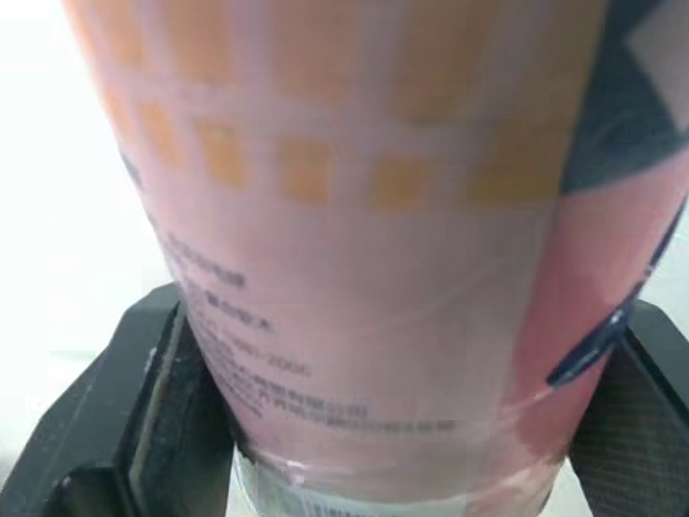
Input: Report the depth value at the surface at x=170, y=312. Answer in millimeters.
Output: 70 millimeters
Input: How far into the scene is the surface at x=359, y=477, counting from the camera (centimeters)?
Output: 6.3 centimeters
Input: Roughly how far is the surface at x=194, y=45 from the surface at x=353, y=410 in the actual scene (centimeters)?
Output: 3.7 centimeters
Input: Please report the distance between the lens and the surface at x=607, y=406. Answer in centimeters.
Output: 7.2 centimeters
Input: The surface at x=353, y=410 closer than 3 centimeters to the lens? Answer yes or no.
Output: no
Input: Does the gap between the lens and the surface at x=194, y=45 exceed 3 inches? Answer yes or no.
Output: no
